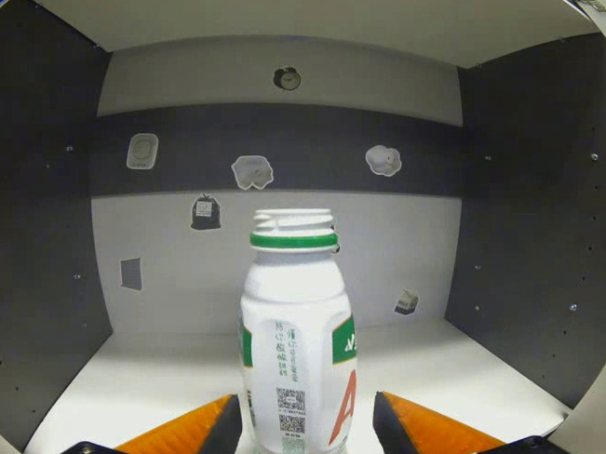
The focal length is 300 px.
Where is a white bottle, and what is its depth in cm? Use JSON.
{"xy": [295, 307], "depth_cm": 10.6}
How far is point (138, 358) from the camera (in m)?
0.301
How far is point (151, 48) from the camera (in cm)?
26.8
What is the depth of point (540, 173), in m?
0.239
